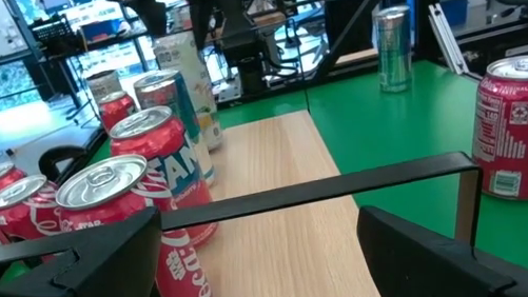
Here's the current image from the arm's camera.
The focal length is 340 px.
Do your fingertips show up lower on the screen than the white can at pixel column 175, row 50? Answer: Yes.
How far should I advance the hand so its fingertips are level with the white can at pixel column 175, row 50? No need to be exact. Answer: About 33 centimetres.
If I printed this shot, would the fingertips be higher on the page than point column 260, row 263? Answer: Yes.
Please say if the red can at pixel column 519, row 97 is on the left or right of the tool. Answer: Right.
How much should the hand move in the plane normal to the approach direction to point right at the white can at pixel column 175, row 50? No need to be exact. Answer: Left 8 centimetres, up 4 centimetres.
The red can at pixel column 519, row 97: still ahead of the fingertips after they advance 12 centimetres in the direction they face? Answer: Yes.
